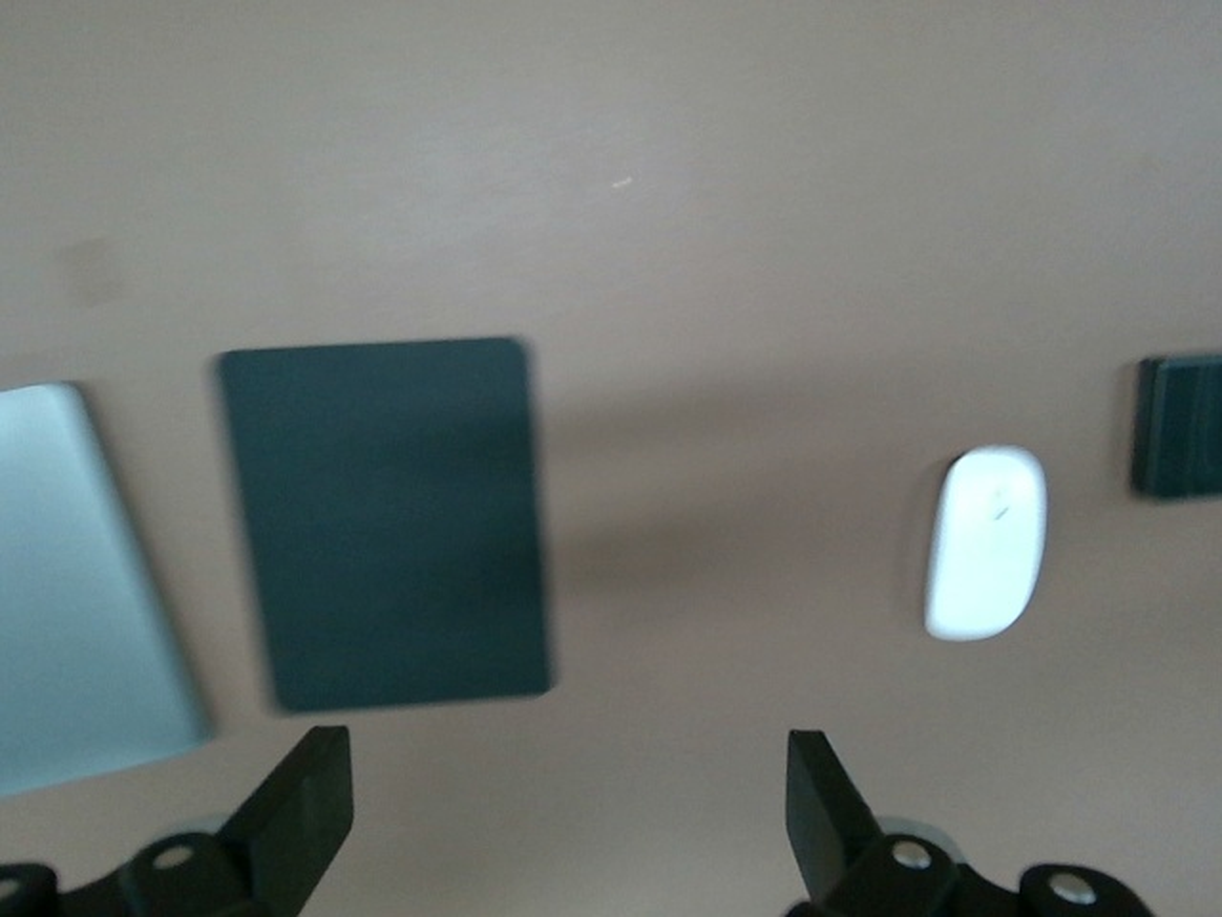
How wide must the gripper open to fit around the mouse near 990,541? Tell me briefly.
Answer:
It's about 0.066 m across.
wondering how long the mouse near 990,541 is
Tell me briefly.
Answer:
Looks like 0.116 m.
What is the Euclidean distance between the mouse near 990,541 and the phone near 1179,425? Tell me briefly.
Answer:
My estimate is 0.127 m.
